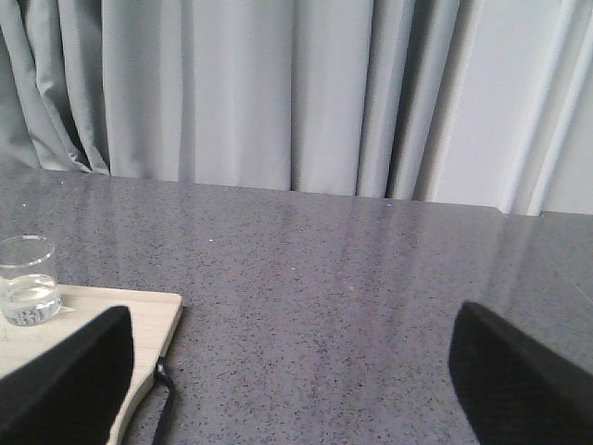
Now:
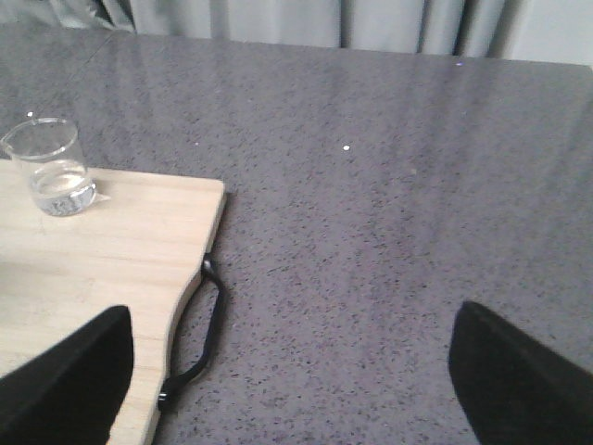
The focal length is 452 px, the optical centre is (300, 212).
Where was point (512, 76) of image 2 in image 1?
[433, 214]
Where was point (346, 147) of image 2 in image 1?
[292, 269]
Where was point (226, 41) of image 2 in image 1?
[191, 183]
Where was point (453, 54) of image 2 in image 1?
[384, 197]
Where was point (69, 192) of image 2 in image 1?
[36, 303]
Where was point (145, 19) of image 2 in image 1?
[120, 164]
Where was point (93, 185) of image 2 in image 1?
[58, 299]
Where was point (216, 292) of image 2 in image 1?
[166, 395]
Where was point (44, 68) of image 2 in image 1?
[22, 202]
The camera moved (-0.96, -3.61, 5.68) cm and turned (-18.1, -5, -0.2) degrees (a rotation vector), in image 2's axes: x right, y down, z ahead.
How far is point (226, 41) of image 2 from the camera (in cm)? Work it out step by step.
In image 1: (191, 183)
Lens distortion: small
With the camera's turn undone = (191, 183) rotated by (18.1, 5, 0.2) degrees = (226, 33)
Parallax in y = 33 - 41 = -8 px, too small to triangulate
Estimated depth ≈ 64.8 cm
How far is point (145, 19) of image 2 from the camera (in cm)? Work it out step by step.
In image 1: (120, 164)
Lens distortion: small
With the camera's turn undone = (120, 164) rotated by (18.1, 5, 0.2) degrees = (151, 13)
Parallax in x = 151 - 145 = 6 px, too small to triangulate
Estimated depth ≈ 63.9 cm
